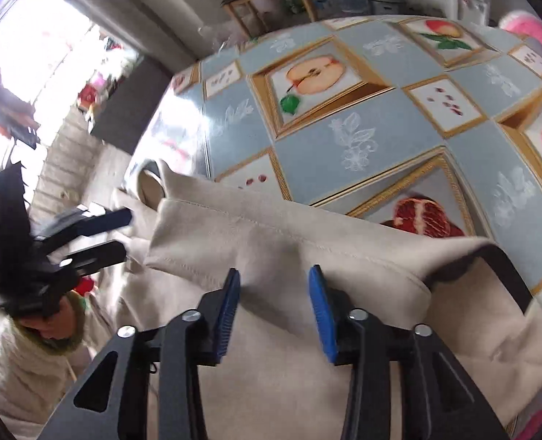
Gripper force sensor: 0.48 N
Q1. Estimate the real-world distance between the surface at (400, 55) and the surface at (414, 156).
A1. 144 mm

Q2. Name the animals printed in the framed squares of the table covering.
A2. The framed squares show fruit, such as a cut pomegranate, rather than animals.

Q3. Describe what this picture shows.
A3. Black gripper fingers are positioned over a crumpled beige cloth on a table with a blue-grey, fruit-patterned covering, with another dark gripper at the left and a blurry room behind.

Q4. How far is the table near (366, 149) from where the picture was taken?
A4. 169 mm

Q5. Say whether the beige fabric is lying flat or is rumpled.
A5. rumpled and partly folded

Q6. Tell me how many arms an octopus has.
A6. An octopus has eight arms.

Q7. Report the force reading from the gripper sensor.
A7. The gripper force sensor reads 0.48 N.

Q8. distance camera the surface at (380, 47)
A8. 186 mm

